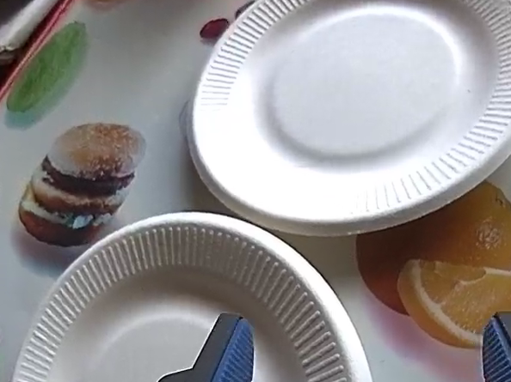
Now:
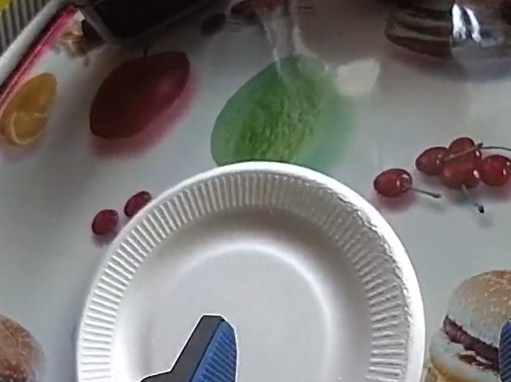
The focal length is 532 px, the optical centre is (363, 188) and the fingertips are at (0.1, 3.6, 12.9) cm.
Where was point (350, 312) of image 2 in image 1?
[474, 41]
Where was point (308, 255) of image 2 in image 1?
[427, 10]
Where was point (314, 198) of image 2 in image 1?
out of view
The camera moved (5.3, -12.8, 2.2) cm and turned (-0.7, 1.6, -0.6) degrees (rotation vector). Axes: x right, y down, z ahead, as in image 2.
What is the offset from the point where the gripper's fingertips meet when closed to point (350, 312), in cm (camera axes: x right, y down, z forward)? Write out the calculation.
Match in image 1: (474, 41)
Lens distortion: small
With the camera's turn undone = (474, 41) rotated by (0.7, -1.6, 0.6) degrees = (460, 36)
Parallax in y = 36 - 312 = -276 px
Pixels from centre = 36 - 188 = -152 px
Depth = (focal length * move down - pixels from centre * move ahead) / parallax = (532 * (-12.8) - (-152) * 2.2) / (-276) = (-6809.6 - (-334.4)) / (-276) = -6475.2 / (-276) = 23.5 cm
Right of the camera = (x - centre x) * depth / focal length = (350 - 363) * 23.5 / 532 = -0.6 cm
Down from the camera = (y - centre y) * depth / focal length = (312 - 188) * 23.5 / 532 = 5.5 cm
From the fingertips = (right, down, depth) - fingertips = (-0.6, 5.5, 23.5) - (0.1, 3.6, 12.9) = (-0.7, 1.9, 10.6) cm
Between the fingers? no
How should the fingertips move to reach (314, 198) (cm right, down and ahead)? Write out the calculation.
Match in image 1: out of view, so can't triangulate
Depth by eye ≈ 24.7 cm
Right of the camera = (x - centre x) * depth / focal length = (314 - 363) * 24.7 / 532 = -2.3 cm
Down from the camera = (y - centre y) * depth / focal length = (198 - 188) * 24.7 / 532 = 0.5 cm
From the fingertips = (right, down, depth) - fingertips = (-2.3, 0.5, 24.7) - (0.1, 3.6, 12.9) = (-2.4, -3.1, 11.8) cm
Between the fingers? no
